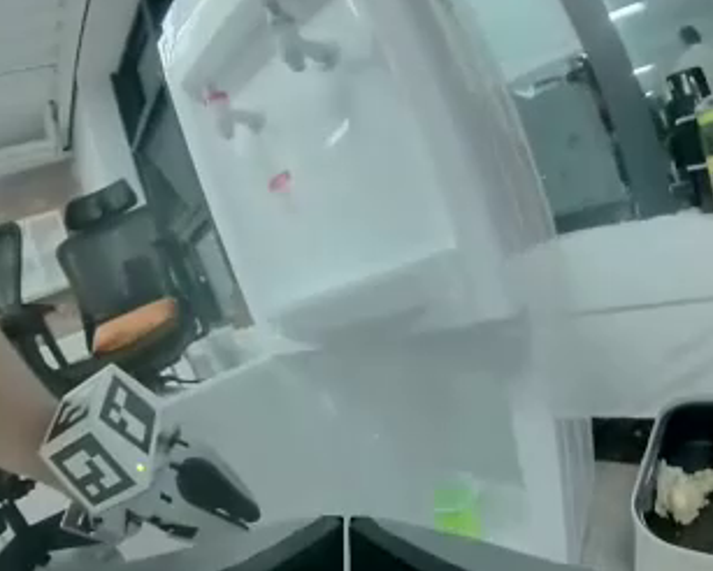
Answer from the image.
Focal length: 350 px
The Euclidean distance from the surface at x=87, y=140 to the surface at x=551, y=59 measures 297cm.
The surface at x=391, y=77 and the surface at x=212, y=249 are 214cm apart.
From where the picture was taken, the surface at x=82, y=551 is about 57cm away.
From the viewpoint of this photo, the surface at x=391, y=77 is 24cm away.
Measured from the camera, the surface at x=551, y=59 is 69cm away.
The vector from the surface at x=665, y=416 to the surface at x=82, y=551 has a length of 117cm.
